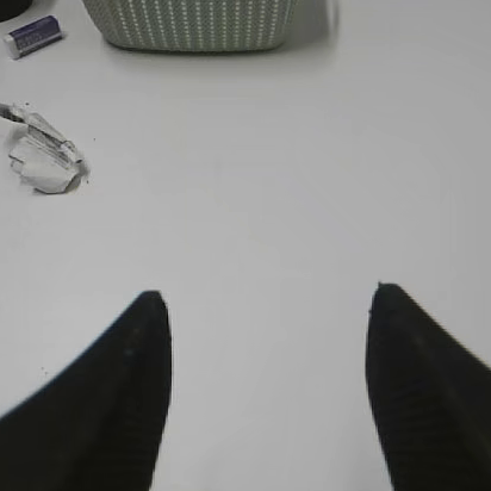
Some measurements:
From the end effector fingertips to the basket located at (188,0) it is 41.5 cm.
